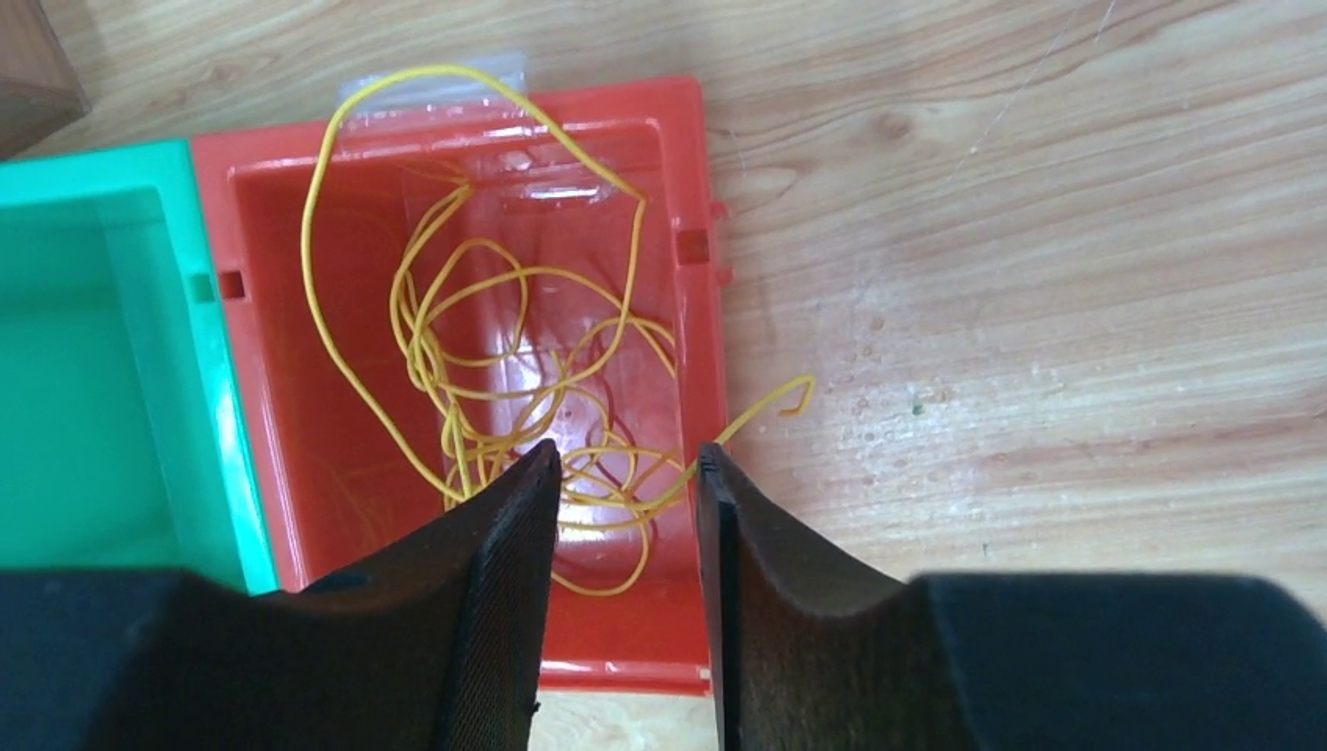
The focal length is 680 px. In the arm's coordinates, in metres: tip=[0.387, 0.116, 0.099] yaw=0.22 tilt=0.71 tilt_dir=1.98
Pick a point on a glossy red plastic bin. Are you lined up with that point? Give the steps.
Glossy red plastic bin: at (348, 496)
Where the gripper would land if it went straight down: (679, 390)
Gap right in the picture ≈ -0.087 m
Gap up in the picture ≈ -0.023 m
Picture right, in the arm's axes = (cos(yaw), sin(yaw)) = (cos(0.22), sin(0.22)) = (0.976, 0.218)
Picture up, in the arm's axes = (-sin(yaw), cos(yaw)) = (-0.218, 0.976)
Move = gap right · picture right + gap up · picture up = -0.087 · (0.976, 0.218) + (-0.023) · (-0.218, 0.976) = (-0.080, -0.041) m
Target = tip + move = (0.387, 0.116) + (-0.080, -0.041) = (0.307, 0.075) m
Distance to move = √((-0.080)² + (-0.041)²) = 0.090 m
Lined up (within 0.02 m)? 0.090 ≥ 0.02, so no
